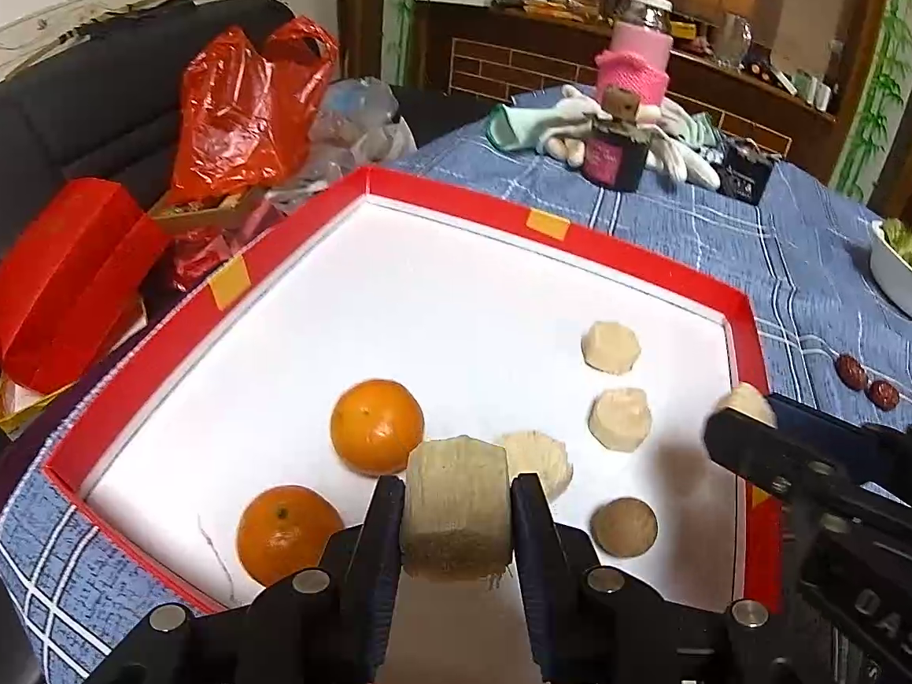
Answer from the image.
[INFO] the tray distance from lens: 25.5 centimetres
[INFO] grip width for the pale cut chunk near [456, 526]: 2.4 centimetres
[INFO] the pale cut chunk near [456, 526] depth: 10.1 centimetres
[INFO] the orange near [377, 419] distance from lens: 15.8 centimetres
